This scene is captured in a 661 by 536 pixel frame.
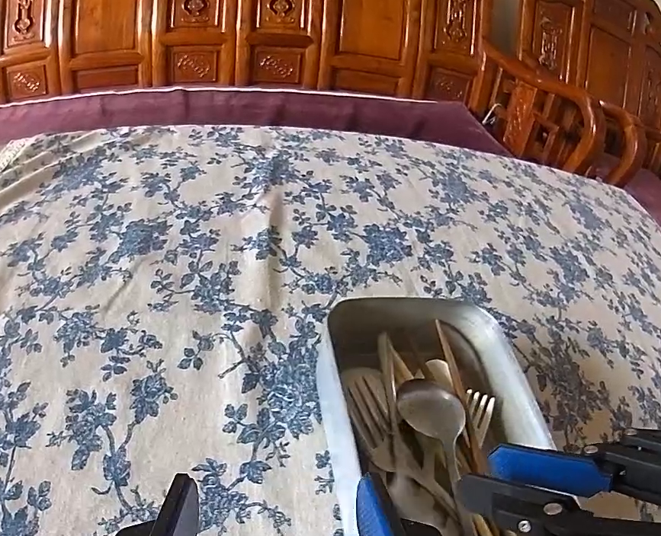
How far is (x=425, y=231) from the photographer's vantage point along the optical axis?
1.598ft

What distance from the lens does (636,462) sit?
0.504ft

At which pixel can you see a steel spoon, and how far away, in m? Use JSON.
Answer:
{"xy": [428, 406], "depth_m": 0.273}

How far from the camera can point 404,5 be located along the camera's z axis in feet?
3.813

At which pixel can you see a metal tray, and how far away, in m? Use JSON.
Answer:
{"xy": [335, 384], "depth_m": 0.243}

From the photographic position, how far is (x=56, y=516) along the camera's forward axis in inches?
7.89

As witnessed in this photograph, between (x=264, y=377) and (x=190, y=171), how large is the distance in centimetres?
30.7

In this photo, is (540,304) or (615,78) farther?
(615,78)

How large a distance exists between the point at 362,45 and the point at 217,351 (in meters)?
1.130

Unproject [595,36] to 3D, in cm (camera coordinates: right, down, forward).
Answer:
(87.9, -81.6, 124.0)

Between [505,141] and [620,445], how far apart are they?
1.091 metres

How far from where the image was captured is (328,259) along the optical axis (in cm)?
42.0

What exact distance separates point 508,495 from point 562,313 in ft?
1.020

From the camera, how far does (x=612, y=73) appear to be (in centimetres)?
129.9

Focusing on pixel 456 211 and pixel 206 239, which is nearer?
pixel 206 239

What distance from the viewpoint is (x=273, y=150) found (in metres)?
0.590

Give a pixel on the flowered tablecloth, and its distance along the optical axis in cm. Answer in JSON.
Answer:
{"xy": [126, 307], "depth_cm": 33.7}

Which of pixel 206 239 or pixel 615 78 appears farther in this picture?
pixel 615 78

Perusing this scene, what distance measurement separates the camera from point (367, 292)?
39.2 centimetres

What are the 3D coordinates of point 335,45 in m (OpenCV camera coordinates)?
(0.027, -0.618, 1.190)
